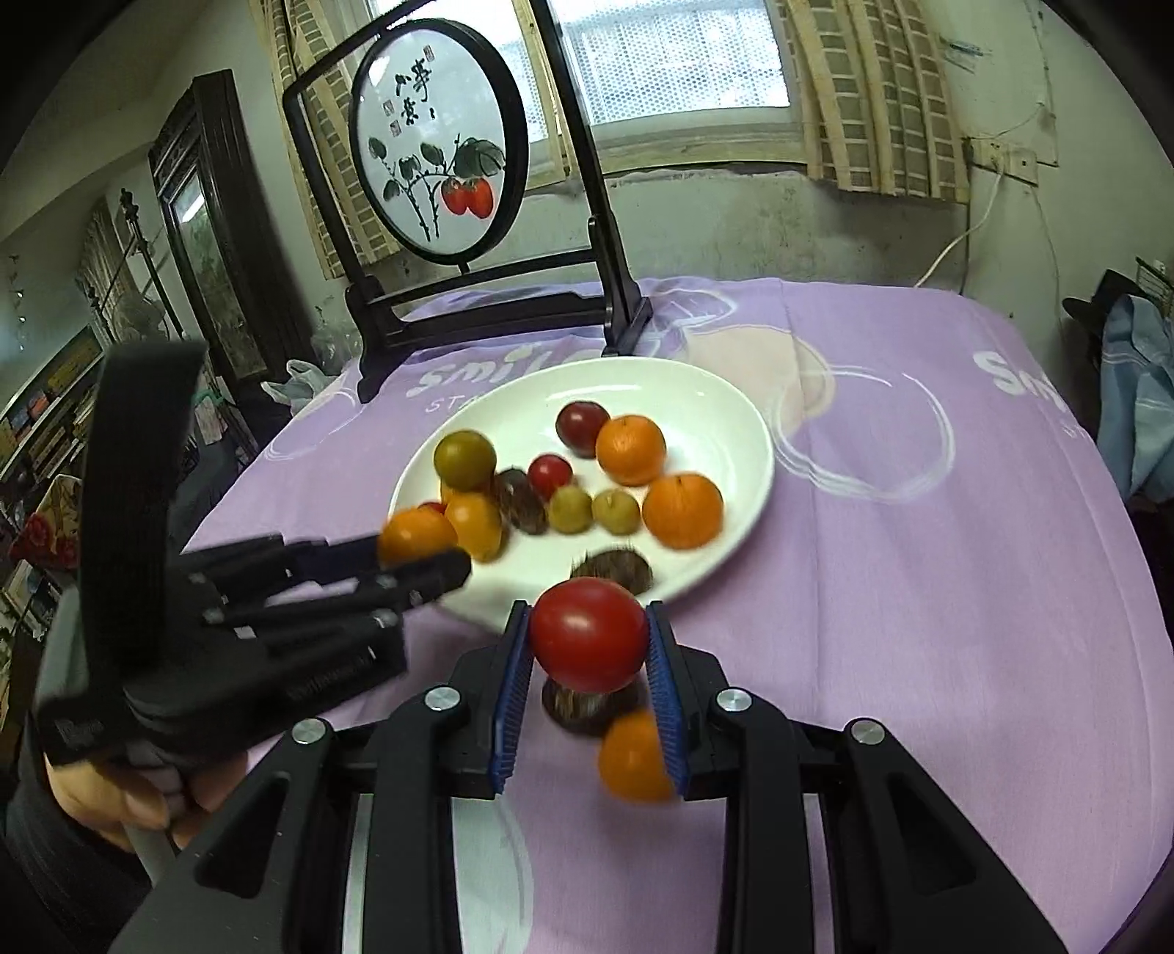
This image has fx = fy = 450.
Input: If the smaller orange fruit at (x=413, y=534) and the small orange at (x=629, y=445) swapped places, would the smaller orange fruit at (x=413, y=534) end up farther left in the picture?
Output: no
Input: If pixel rows were numbered from the bottom of the photo upward, which of the tomato at (x=588, y=630) or the small orange at (x=629, y=445) would sit on a lower-numbered row?
Output: the tomato
Input: Taking error as where the robot ended minus where it should be, in image x increasing rightward: if it should be at the smaller orange fruit at (x=413, y=534) but ended at the small orange at (x=629, y=445), is the error positive or negative?
Output: positive
Input: A list sorted from nearest to farthest from the camera puts the tomato at (x=588, y=630) before the small orange at (x=629, y=445). Is that order wrong or correct?
Output: correct
